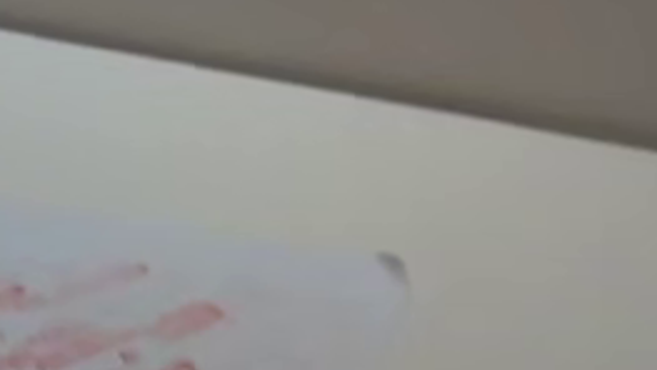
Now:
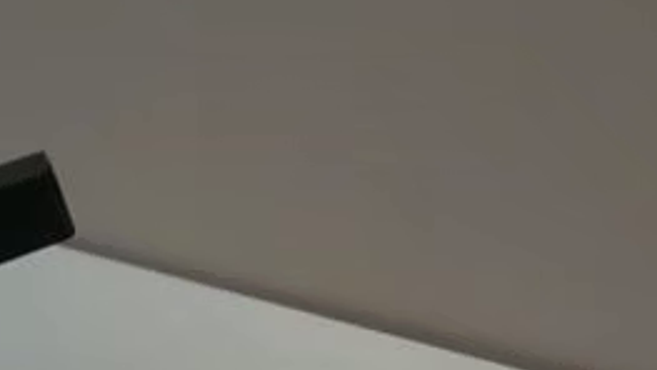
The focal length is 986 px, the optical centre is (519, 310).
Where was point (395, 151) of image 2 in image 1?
out of view
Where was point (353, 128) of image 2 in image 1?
out of view
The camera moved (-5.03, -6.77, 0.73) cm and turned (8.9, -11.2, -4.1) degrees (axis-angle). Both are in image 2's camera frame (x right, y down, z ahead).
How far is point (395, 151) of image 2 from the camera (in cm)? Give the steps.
Match in image 1: out of view, so can't triangulate
Depth ≈ 41.4 cm
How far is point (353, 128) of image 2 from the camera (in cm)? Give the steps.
Match in image 1: out of view, so can't triangulate
Depth ≈ 41.7 cm
